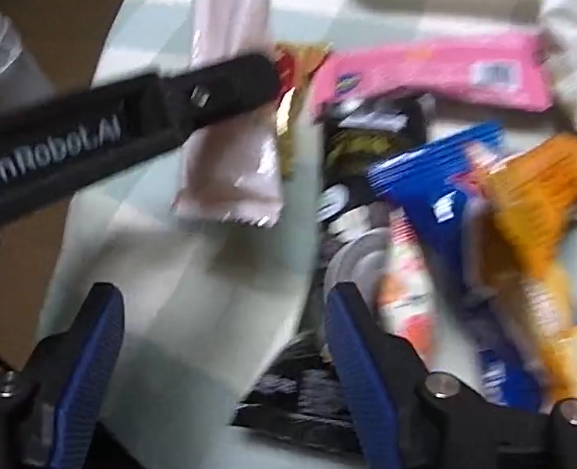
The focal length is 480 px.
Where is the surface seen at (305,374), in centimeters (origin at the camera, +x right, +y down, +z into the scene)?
(0.6, 4.6, 15.4)

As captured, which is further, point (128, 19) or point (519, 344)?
point (128, 19)

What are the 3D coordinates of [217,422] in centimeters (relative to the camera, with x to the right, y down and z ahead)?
(-2.6, 7.5, 17.8)

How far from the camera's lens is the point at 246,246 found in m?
0.212

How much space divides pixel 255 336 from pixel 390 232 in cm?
7.1

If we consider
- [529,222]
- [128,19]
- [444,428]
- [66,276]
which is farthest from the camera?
[128,19]

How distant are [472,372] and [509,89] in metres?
0.117

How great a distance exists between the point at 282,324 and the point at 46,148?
0.123m

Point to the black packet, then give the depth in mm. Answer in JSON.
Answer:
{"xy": [364, 138], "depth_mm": 182}

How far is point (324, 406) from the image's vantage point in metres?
0.150

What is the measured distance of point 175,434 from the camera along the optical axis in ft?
0.592

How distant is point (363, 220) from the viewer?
16.4 centimetres

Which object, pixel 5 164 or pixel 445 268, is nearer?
pixel 5 164

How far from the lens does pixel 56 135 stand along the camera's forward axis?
0.310 feet

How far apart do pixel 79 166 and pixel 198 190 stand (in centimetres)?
6.4

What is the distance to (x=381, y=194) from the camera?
0.166m

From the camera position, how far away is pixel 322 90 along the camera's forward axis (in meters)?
0.232

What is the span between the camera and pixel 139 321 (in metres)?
0.207
